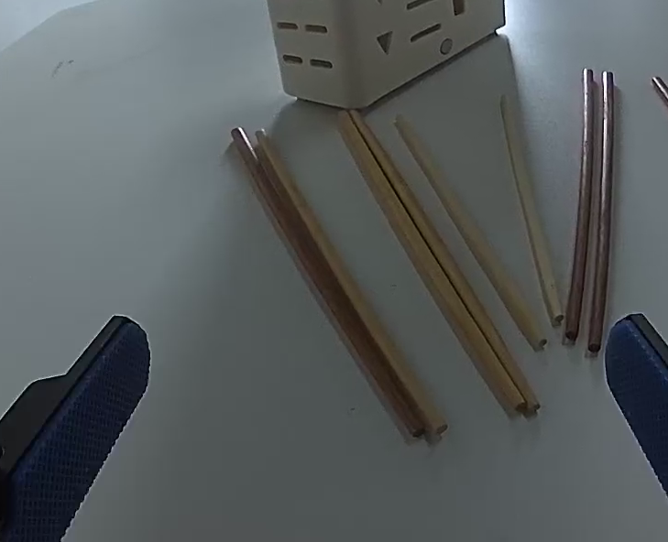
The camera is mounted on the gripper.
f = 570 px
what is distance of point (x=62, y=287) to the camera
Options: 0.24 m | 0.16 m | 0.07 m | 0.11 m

0.24 m

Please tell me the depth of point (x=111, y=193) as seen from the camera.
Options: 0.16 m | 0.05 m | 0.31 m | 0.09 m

0.31 m

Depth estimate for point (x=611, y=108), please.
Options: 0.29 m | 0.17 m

0.29 m

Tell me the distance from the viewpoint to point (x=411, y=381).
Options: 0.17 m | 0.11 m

0.17 m

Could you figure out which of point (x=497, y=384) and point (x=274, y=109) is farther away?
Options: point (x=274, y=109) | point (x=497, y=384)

point (x=274, y=109)

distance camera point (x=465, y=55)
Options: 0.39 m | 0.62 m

0.39 m

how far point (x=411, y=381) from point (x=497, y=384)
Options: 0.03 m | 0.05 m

0.03 m

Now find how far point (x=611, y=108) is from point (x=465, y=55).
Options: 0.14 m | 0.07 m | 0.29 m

0.14 m

